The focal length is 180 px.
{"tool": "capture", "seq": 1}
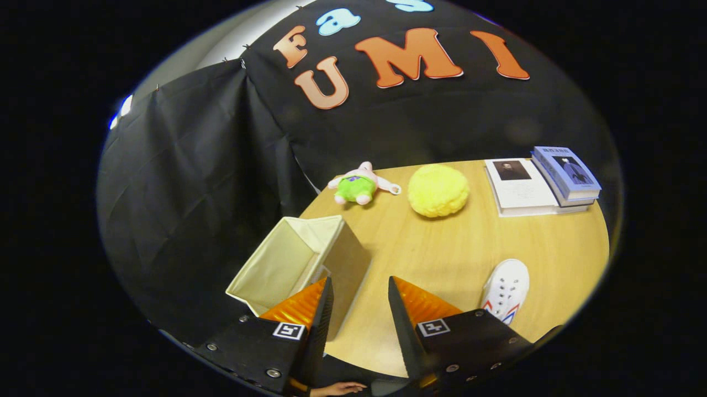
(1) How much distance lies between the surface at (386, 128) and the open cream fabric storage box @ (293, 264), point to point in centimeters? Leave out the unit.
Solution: 74.7
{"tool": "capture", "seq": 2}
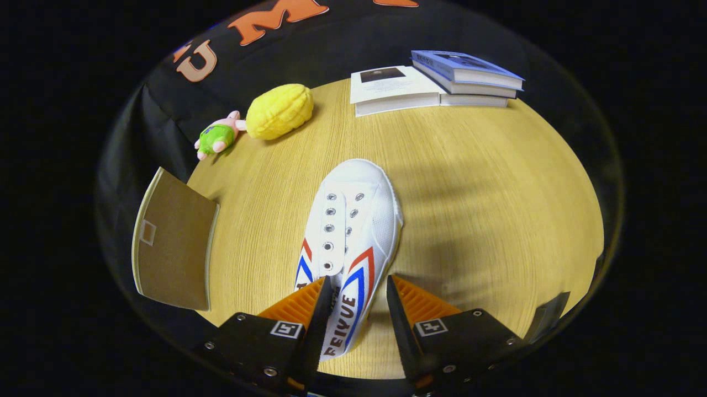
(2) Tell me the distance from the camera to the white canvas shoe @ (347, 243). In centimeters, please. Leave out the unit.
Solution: 14.7
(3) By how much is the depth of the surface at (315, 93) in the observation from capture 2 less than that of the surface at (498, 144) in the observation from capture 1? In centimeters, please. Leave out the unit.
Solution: 9.9
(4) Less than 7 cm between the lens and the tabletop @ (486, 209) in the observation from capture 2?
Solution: nope
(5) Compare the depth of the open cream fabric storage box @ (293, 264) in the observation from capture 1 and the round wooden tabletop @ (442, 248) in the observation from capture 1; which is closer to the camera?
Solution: round wooden tabletop
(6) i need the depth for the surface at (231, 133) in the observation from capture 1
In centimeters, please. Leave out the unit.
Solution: 81.0
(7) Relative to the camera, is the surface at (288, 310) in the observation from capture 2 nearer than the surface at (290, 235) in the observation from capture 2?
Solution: yep
